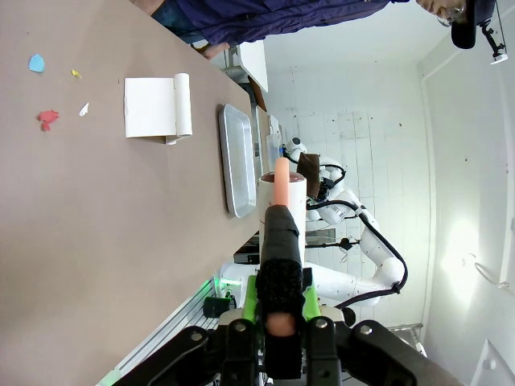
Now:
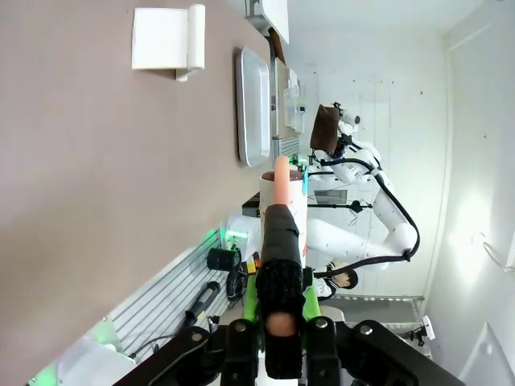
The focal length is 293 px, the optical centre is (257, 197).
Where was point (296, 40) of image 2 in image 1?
[275, 85]
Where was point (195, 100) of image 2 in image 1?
[184, 161]
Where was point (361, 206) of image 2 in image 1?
[350, 243]
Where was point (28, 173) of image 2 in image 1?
[41, 239]
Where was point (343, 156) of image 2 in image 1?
[327, 199]
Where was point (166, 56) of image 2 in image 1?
[157, 125]
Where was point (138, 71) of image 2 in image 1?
[131, 138]
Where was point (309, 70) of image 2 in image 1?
[289, 114]
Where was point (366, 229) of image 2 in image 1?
[358, 265]
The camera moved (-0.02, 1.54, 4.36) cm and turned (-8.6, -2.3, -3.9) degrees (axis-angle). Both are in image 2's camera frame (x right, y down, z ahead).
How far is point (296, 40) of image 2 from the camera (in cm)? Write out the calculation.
In image 1: (275, 85)
Lens distortion: too large to triangulate
Estimated depth ≈ 337.4 cm
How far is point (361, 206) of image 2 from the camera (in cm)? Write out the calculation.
In image 1: (350, 243)
Lens distortion: small
Corrected for the turn = (350, 243) rotated by (8.6, 2.3, 3.9) degrees = (360, 206)
Shift in x = 360 − 361 = -1 px, too small to triangulate
Estimated depth ≈ 249.2 cm
